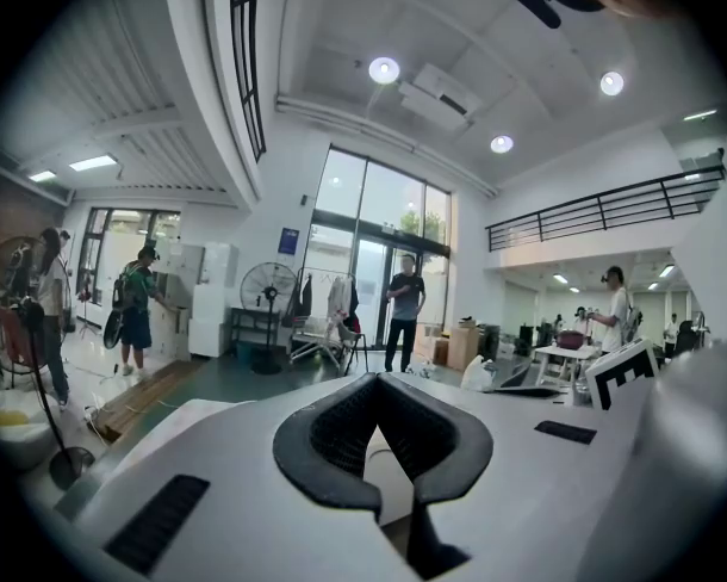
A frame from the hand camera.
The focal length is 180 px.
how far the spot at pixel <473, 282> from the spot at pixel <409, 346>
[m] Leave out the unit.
3.19

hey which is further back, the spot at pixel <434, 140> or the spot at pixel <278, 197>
spot at pixel <434, 140>

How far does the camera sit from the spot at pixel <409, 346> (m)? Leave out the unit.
2.62

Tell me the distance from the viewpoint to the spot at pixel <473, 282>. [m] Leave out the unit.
4.48

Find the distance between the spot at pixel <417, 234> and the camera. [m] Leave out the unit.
4.32

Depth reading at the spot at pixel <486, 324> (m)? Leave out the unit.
3.64

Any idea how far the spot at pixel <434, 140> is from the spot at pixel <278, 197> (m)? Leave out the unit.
4.24

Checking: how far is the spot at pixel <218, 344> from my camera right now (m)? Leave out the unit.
2.19

